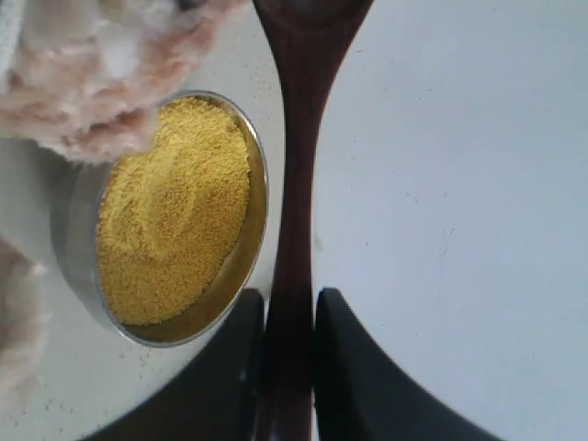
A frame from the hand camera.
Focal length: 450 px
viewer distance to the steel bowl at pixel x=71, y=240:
8.0 in
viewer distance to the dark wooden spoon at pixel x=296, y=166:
4.3 in
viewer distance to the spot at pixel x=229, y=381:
2.9 in
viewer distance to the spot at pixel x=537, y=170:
15.8 in
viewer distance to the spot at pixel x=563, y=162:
15.3 in
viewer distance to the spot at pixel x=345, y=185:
20.0 in
